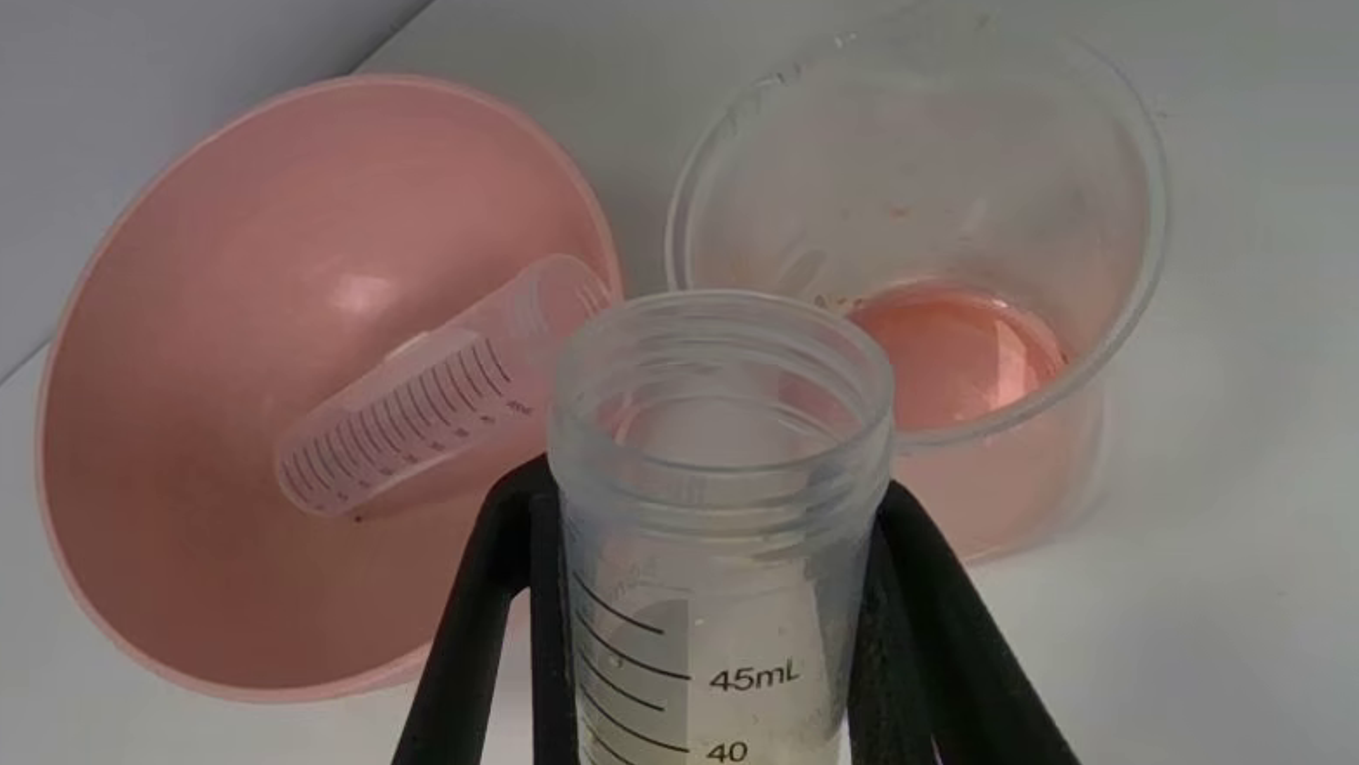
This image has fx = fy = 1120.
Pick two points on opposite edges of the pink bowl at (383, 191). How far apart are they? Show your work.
Real size ~ 14.9 cm
Edges: (147, 663), (456, 87)
Size in the image = sqrt((456 - 147)**2 + (663 - 87)**2) = 654 px
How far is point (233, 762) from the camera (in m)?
0.327
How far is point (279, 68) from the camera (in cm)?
35.4
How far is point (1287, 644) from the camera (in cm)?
24.8
